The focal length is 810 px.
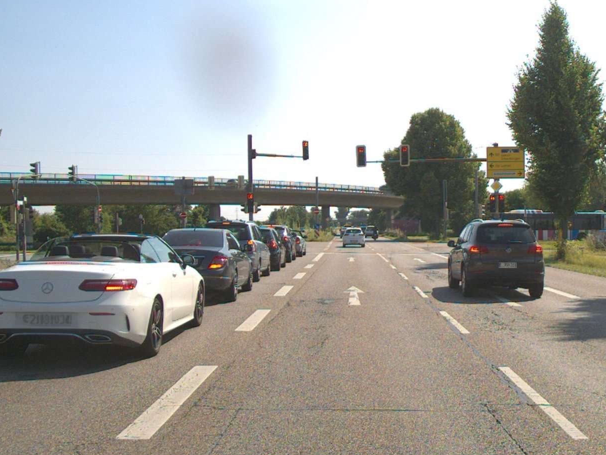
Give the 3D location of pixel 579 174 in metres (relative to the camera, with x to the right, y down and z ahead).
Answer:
(13.46, -2.48, 38.34)

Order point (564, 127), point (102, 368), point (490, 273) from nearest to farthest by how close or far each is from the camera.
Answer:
point (102, 368) < point (490, 273) < point (564, 127)

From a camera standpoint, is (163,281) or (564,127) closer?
(163,281)

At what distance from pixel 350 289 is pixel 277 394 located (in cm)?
1238

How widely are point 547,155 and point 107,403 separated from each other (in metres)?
33.1

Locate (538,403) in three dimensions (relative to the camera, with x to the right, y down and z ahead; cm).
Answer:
(204, 145, 686)

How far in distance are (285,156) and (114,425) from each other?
45.1 metres

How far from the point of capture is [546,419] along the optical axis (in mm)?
6298

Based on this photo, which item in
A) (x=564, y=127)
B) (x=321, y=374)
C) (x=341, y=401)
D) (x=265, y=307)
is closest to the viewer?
(x=341, y=401)

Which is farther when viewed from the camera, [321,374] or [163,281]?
[163,281]

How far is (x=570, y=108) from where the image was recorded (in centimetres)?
3725

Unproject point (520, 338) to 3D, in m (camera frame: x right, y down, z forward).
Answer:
(3.00, 1.46, 10.91)

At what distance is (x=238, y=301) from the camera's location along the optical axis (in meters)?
16.6

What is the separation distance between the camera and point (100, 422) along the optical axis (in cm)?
643

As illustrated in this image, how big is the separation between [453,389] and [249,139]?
42488 mm

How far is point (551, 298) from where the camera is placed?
1745 cm

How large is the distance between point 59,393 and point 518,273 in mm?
11357

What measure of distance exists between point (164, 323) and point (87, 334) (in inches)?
57.7

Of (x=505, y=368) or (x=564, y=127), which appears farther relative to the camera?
(x=564, y=127)

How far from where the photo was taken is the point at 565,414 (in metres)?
6.48

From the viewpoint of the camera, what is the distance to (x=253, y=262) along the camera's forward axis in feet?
64.8

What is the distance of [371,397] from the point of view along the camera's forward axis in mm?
7083

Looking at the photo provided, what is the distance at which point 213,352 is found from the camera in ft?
32.4
